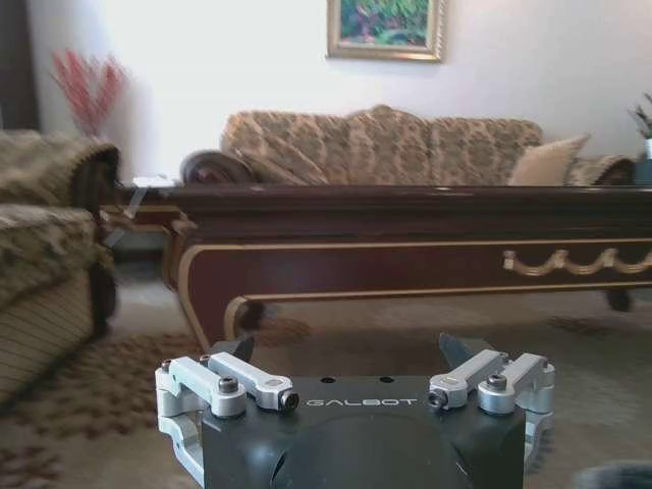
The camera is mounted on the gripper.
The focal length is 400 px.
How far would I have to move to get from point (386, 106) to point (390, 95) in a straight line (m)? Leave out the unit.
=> 0.18
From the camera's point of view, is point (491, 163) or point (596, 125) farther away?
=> point (596, 125)
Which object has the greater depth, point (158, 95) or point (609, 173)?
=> point (158, 95)
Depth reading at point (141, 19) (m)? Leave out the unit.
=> 2.46
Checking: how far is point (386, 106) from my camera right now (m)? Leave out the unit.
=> 2.61
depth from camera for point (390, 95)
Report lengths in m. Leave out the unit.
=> 2.74
